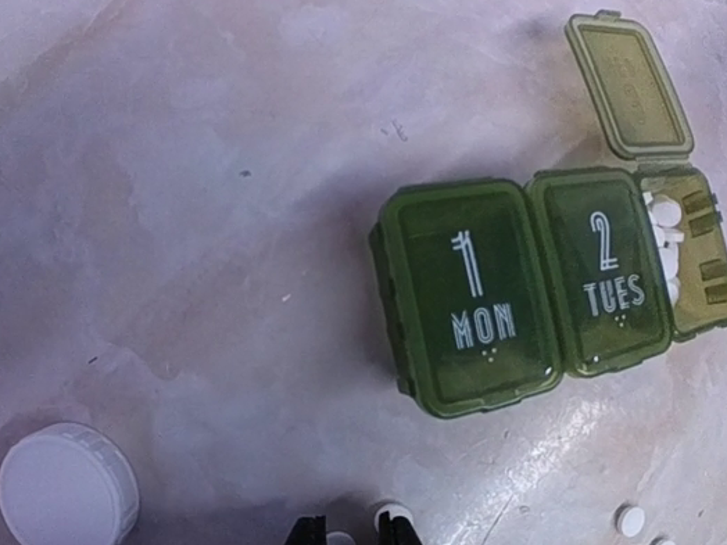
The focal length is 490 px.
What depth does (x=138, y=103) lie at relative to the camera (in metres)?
0.105

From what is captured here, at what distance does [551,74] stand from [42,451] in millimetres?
154

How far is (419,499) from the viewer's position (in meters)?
0.098

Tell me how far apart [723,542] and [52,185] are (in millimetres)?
215

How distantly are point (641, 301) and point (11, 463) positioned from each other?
5.15 inches

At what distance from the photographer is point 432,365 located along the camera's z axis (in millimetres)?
80

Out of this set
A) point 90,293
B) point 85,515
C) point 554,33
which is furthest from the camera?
point 554,33

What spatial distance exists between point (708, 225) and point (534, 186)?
56 millimetres

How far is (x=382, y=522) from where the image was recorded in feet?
0.287

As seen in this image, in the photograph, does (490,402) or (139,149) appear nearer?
(490,402)

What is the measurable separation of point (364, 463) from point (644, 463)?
76 mm

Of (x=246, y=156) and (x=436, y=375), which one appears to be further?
(x=246, y=156)

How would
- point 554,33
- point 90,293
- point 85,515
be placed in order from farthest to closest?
point 554,33 > point 90,293 > point 85,515

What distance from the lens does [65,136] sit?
0.330 ft

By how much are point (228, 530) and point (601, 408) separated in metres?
0.092

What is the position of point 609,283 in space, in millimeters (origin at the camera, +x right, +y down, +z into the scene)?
(48, 2, 88)

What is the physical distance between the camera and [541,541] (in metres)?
0.101

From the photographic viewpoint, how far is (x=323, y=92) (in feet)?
0.367

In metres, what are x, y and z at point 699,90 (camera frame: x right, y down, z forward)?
(0.117, -0.064, 0.135)

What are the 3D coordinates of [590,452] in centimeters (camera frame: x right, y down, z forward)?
(5.6, 4.4, 10.6)

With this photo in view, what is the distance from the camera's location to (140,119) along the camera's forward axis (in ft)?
0.342

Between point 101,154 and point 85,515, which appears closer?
point 85,515

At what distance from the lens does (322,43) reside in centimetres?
11.4
